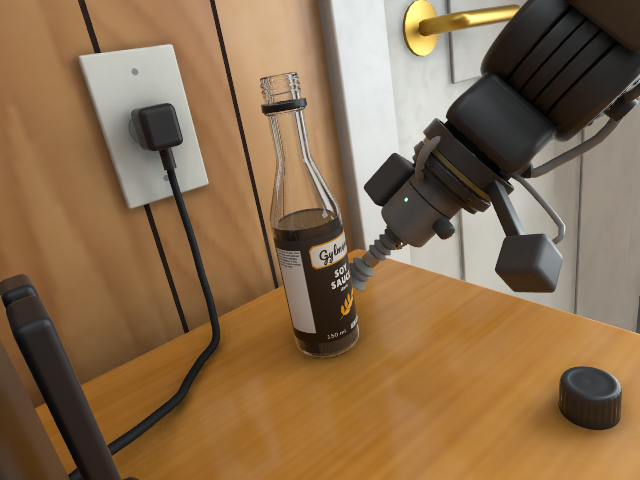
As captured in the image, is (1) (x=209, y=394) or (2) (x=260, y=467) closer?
(2) (x=260, y=467)

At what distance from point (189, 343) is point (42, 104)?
200mm

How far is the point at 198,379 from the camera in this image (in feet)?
1.031

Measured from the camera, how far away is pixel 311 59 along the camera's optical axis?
1.461 feet

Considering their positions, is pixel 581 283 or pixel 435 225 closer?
pixel 435 225

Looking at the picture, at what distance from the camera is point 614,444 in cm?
21.4

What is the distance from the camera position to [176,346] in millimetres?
359

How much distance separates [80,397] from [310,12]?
1.378 feet

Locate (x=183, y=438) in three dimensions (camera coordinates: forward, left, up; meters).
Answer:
(0.265, 0.078, -0.114)

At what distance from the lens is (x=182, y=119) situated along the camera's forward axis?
1.224 feet

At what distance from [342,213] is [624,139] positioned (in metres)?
0.762

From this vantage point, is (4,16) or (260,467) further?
(4,16)

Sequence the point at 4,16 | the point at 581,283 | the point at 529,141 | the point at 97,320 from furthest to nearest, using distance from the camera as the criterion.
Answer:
the point at 581,283, the point at 97,320, the point at 4,16, the point at 529,141

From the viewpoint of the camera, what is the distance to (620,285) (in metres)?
1.096

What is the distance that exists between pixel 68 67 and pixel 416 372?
314mm

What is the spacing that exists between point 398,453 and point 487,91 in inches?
8.14

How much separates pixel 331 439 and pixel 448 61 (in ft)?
1.601

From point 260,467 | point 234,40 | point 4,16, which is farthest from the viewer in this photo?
point 234,40

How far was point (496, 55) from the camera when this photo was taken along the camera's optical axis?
267 mm

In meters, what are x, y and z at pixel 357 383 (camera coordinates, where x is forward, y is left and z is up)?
(0.284, -0.023, -0.088)

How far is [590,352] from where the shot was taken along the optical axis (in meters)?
0.275

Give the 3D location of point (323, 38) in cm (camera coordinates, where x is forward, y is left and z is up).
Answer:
(44.9, -0.3, 19.7)

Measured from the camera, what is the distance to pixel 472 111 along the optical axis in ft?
0.885
